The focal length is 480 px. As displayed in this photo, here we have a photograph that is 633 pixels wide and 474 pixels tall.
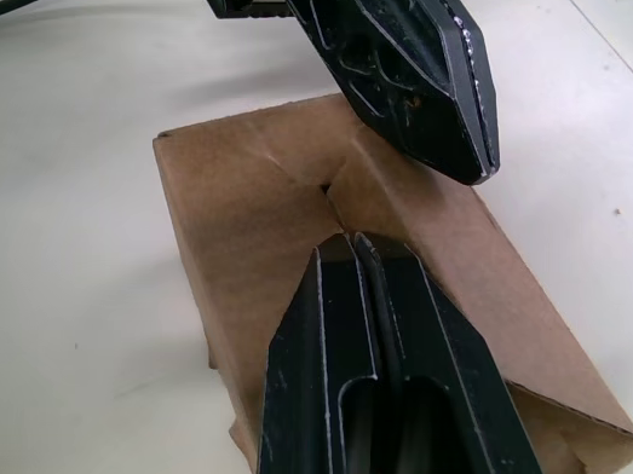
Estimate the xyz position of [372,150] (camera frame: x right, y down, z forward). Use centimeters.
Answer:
(1.3, -2.1, 11.3)

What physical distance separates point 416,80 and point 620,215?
144 mm

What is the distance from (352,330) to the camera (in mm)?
67

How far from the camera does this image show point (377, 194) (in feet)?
0.35

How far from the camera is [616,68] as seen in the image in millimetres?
241

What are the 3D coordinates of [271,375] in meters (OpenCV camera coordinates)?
(-0.006, 0.018, 0.062)

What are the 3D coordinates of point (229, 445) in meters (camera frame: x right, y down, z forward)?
(-0.023, 0.055, 0.124)

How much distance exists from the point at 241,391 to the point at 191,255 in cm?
3.2

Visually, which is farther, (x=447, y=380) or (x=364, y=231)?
(x=364, y=231)

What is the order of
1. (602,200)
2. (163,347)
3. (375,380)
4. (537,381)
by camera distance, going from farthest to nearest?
(602,200) → (163,347) → (537,381) → (375,380)

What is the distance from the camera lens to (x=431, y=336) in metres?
0.07

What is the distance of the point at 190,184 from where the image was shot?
0.11 m

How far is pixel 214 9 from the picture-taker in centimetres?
12.3

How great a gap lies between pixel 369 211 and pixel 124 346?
0.255 ft

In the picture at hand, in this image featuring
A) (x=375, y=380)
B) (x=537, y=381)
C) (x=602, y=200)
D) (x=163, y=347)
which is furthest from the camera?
(x=602, y=200)

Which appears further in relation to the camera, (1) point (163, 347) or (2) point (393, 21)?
(1) point (163, 347)

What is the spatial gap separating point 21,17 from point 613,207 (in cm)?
25.0

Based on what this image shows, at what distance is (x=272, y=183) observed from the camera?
11.2cm

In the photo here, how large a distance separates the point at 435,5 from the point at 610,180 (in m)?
0.15

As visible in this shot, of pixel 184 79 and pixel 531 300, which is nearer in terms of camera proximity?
pixel 531 300

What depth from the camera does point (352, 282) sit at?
0.268 feet

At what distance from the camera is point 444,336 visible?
0.07 meters

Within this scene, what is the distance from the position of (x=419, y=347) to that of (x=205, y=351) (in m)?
0.09
